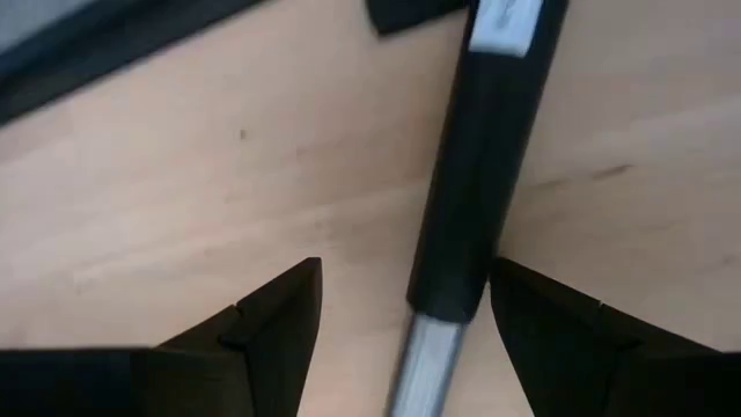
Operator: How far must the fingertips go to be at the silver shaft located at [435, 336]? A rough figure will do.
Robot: 2 centimetres
